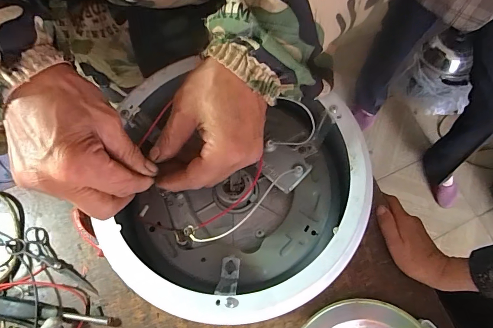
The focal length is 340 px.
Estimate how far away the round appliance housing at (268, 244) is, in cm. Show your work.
Opposite edges: (90, 219), (368, 219)
Real span ≈ 26.8 cm
Apparent span = 368 - 90 = 278 px
Depth = focal length · real span / apparent span = 340 · 26.8 / 278 = 32.8 cm
